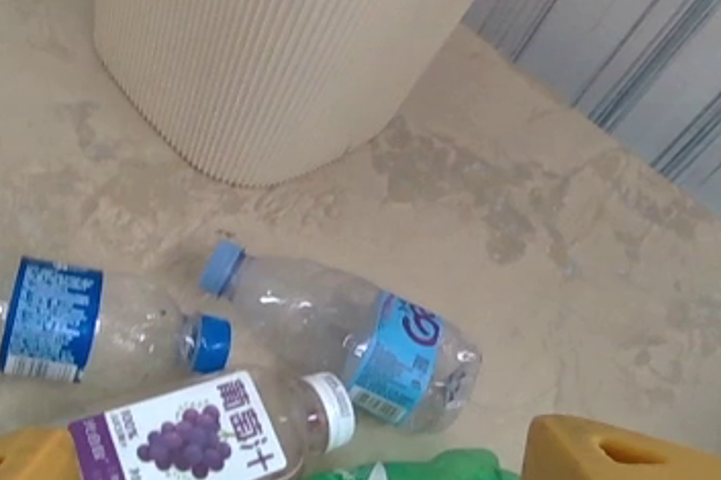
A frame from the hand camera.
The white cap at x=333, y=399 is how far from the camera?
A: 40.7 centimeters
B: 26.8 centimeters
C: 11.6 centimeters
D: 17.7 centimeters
A
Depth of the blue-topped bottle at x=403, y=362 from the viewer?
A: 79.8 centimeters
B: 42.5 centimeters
B
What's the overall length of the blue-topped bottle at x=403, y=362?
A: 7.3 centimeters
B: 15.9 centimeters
B
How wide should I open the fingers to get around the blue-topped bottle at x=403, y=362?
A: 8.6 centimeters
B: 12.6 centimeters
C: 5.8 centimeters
C
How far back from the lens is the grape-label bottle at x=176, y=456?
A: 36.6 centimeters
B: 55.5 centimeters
A
